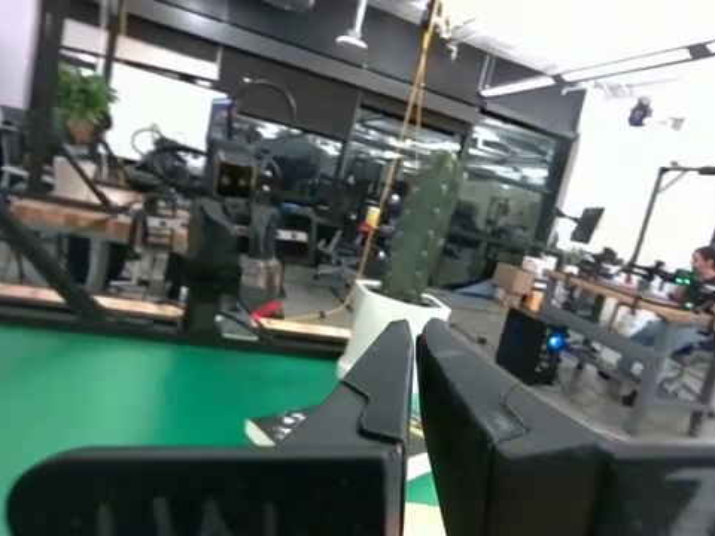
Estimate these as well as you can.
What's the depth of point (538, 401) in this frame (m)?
0.067
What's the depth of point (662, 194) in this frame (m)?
4.113
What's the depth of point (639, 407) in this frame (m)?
2.897
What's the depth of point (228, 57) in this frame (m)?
4.218
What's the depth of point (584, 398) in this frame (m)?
3.233
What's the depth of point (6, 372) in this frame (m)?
0.547
